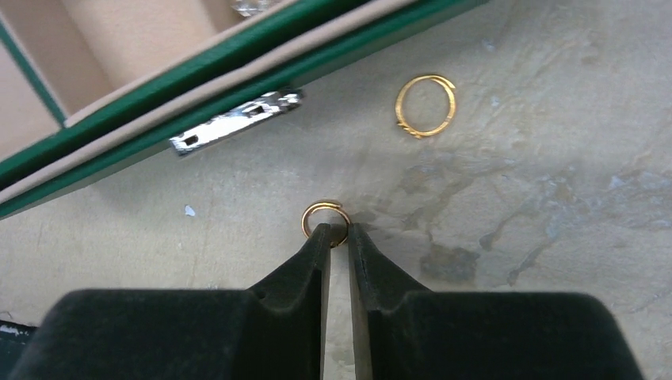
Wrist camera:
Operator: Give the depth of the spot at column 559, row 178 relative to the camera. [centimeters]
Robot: 13.0 centimeters
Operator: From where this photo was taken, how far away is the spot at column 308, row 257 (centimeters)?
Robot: 10.2 centimeters
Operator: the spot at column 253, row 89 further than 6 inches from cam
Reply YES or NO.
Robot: NO
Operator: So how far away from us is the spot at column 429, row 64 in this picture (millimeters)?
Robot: 123 millimeters
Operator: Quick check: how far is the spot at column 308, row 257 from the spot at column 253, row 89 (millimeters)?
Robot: 50 millimeters
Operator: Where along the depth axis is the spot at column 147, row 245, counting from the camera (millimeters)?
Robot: 175 millimeters
